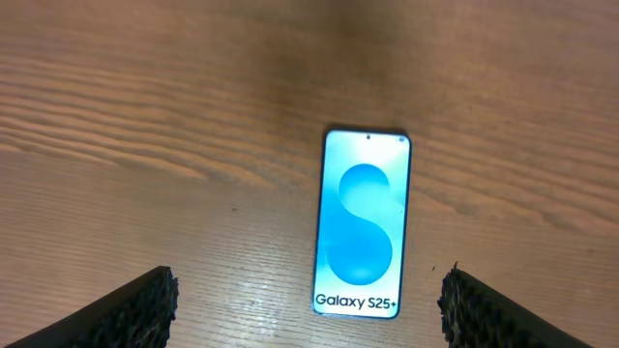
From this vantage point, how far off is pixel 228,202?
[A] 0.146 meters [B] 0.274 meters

B

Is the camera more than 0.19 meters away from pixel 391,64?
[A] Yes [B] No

A

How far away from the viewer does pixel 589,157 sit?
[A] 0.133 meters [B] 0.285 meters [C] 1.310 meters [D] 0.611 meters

B

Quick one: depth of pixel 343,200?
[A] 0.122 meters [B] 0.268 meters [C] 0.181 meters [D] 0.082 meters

B

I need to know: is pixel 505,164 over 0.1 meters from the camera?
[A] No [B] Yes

B

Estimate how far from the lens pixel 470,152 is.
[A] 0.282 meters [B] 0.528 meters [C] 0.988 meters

A

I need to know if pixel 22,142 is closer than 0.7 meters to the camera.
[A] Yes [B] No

A

